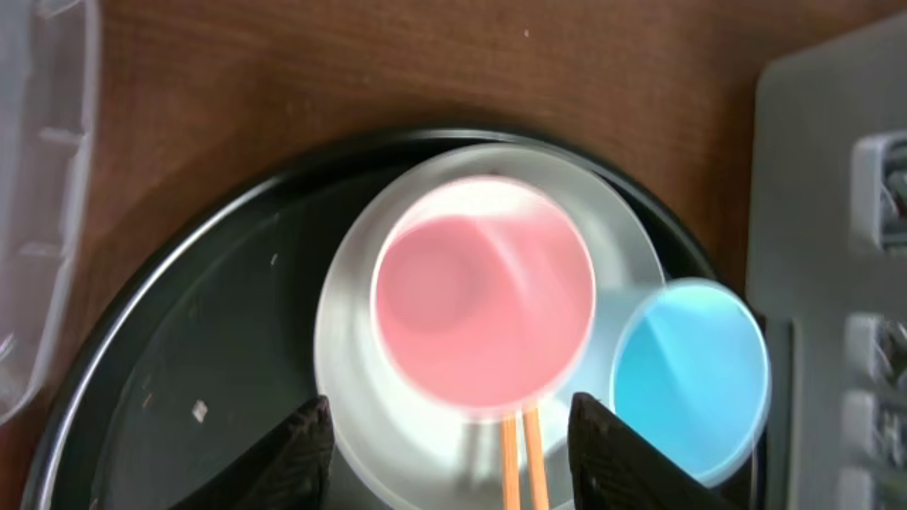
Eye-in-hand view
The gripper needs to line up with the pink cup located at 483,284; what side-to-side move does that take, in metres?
Right 0.015 meters.

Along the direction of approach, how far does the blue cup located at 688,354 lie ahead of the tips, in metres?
About 0.093 meters.

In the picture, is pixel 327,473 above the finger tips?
No.

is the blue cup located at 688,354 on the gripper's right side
Yes.

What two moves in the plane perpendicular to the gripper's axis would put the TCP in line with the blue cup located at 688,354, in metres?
Right 0.105 meters / down 0.057 meters.

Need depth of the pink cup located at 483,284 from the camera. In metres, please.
About 0.228 meters.

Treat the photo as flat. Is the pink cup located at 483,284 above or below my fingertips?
Above.

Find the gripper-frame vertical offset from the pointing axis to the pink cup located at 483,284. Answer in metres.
Down 0.041 meters.

